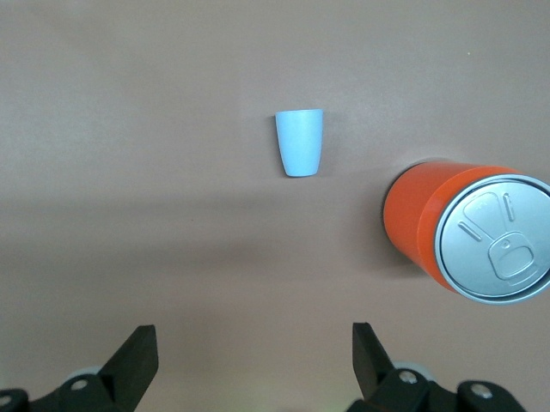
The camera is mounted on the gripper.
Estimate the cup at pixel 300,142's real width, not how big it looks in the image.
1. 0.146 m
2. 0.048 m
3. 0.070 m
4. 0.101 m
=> 3. 0.070 m
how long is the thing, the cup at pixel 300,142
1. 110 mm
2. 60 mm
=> 1. 110 mm
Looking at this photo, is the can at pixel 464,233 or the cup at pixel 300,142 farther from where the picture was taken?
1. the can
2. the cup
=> 2. the cup
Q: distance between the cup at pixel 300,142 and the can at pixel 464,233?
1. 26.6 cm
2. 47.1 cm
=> 1. 26.6 cm
